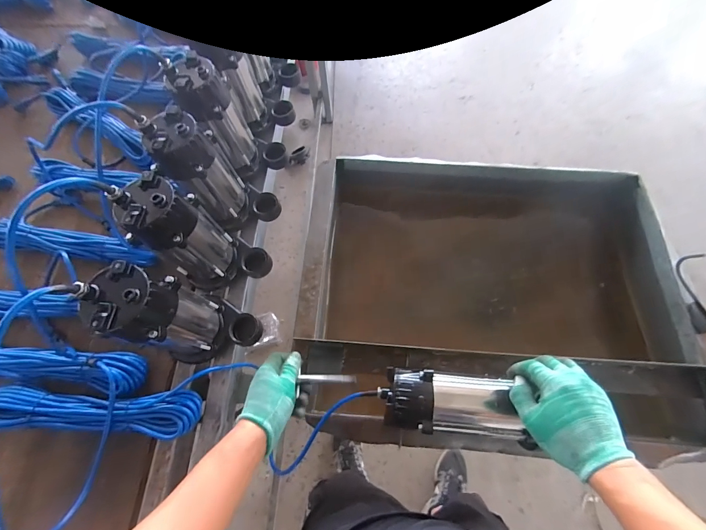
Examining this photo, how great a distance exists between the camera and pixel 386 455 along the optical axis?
1179 mm

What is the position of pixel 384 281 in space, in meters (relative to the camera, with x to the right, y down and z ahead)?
(0.086, 0.044, 0.875)

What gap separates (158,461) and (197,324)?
0.736 feet

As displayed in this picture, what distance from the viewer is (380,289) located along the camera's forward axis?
34.35 inches

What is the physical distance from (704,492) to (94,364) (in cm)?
186.3

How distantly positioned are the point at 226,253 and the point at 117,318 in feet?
0.789

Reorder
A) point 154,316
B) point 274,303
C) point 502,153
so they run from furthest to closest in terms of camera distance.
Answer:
point 502,153, point 274,303, point 154,316

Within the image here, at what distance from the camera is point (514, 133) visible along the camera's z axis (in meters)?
1.702

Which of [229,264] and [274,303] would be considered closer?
[229,264]

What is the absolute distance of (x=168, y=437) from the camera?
0.497 metres

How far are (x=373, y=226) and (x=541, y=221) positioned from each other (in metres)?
0.406

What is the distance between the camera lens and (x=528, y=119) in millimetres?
1726

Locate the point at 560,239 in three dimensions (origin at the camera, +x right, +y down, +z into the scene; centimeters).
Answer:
(48.2, -6.0, 74.3)

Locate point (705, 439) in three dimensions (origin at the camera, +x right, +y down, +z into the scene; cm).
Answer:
(61.8, 30.6, 56.1)

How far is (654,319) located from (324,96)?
5.033 feet

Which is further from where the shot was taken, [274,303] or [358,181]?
[274,303]

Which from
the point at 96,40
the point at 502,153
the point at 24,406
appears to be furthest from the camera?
the point at 502,153

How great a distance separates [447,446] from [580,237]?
57.6cm

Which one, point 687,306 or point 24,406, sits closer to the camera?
point 24,406

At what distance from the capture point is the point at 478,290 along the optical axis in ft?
2.636

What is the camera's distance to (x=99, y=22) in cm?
93.2

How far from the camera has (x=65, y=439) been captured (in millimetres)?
543

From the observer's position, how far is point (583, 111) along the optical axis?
1792 millimetres
